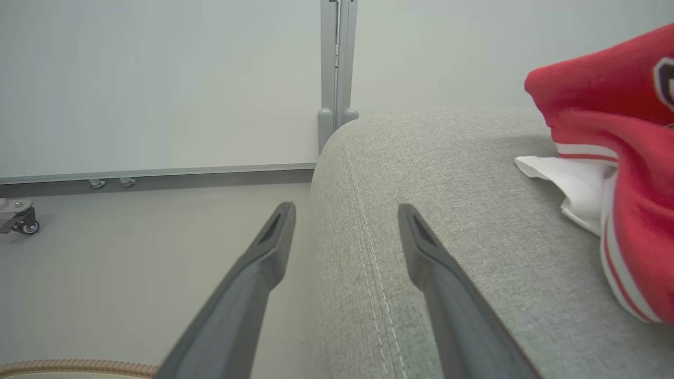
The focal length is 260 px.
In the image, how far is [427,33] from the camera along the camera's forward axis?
0.582 metres

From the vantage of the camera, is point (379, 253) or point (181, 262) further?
point (181, 262)

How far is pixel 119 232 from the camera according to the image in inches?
23.84

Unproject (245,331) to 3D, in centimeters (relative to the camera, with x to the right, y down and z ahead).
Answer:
(-2.3, 3.6, 6.5)

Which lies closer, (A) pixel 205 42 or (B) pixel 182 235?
(A) pixel 205 42

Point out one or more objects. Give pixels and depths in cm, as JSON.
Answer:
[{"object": "seat", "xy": [447, 157], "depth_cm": 22.1}]

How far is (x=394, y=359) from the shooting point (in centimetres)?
11.9

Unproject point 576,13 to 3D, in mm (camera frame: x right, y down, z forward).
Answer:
(586, -428, 584)

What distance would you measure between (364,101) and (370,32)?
153 millimetres

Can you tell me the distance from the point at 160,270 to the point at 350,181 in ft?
1.658

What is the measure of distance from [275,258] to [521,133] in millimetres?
270

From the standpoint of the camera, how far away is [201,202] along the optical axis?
70.3cm

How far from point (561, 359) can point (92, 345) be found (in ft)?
2.008

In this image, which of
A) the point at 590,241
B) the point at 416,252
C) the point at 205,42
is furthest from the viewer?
the point at 205,42

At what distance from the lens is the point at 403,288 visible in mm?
141

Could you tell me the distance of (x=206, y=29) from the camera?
1.733 feet

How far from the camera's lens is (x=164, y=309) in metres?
0.459

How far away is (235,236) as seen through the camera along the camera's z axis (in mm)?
607
